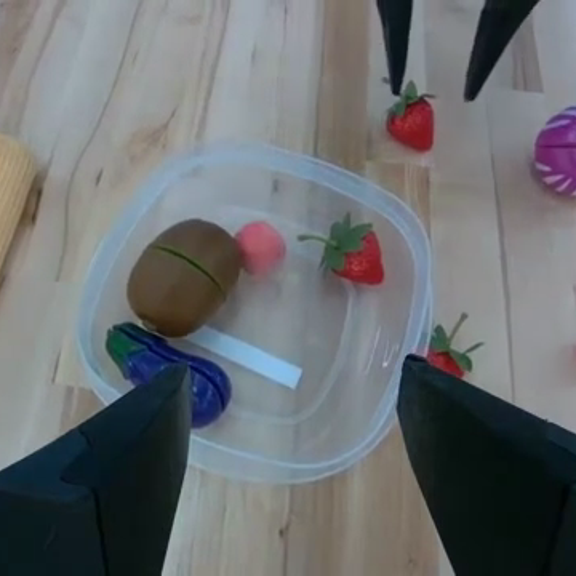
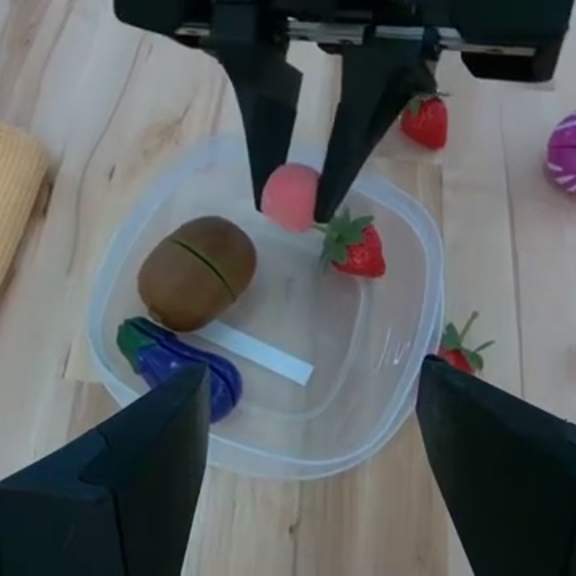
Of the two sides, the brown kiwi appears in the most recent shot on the left.
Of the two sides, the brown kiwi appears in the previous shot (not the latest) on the left.
